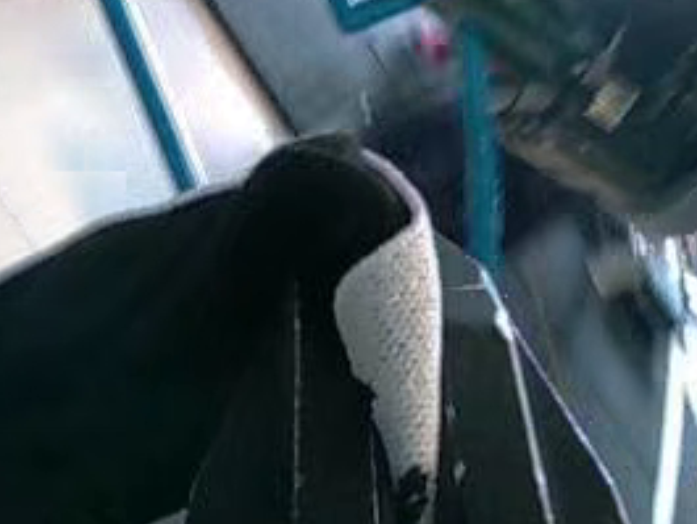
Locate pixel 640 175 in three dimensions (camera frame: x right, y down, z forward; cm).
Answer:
(6.9, -2.1, 25.5)

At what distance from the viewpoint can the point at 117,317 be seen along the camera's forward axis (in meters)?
0.11

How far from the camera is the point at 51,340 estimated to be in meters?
0.11

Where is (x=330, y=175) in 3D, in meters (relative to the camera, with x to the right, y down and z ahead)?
(-0.002, -0.008, 0.092)

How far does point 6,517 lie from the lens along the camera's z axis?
0.11 meters

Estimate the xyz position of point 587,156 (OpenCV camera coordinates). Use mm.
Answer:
(57, -26, 256)

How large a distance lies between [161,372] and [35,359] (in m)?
0.01

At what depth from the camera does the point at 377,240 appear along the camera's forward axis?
8.9cm

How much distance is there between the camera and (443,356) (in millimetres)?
83

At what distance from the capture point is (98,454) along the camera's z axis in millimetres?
110

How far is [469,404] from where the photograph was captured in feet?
0.27

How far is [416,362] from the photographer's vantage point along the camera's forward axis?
80mm

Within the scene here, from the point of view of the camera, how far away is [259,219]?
95 millimetres
